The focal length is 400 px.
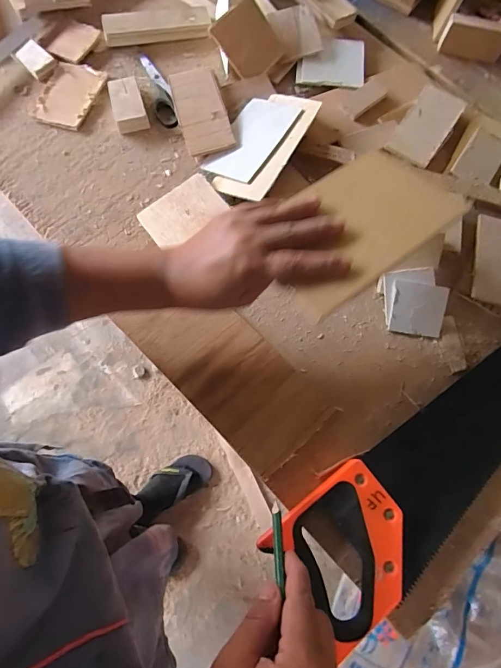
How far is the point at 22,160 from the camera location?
0.48 metres

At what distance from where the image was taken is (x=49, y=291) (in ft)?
1.05

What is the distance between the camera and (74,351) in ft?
3.91

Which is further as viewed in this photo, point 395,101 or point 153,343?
point 395,101

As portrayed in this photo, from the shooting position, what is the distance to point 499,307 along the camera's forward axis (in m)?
0.43

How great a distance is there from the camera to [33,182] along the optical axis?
473 millimetres

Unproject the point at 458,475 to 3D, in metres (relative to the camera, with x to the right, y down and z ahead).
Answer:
(0.198, 0.135, 0.378)

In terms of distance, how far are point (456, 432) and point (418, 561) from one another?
0.12 metres

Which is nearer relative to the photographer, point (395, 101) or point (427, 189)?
point (427, 189)

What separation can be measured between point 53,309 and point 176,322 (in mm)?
125

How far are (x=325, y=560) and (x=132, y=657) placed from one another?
888mm

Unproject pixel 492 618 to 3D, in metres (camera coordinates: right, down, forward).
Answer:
(0.534, 0.628, 0.878)

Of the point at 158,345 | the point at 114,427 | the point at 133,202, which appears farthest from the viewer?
the point at 114,427

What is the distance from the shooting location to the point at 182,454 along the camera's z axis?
1143 millimetres

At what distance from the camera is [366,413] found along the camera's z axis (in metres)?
0.41

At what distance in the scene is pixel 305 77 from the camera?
1.690 feet

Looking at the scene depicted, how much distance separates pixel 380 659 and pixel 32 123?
119.1cm

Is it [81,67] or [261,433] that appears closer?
[261,433]

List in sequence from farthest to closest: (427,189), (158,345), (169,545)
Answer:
1. (169,545)
2. (158,345)
3. (427,189)

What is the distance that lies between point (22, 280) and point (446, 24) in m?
0.60

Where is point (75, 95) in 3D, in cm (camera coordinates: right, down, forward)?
(-22.1, -30.2, 50.3)

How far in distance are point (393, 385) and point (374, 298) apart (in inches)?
3.83

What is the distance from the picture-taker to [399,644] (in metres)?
0.88
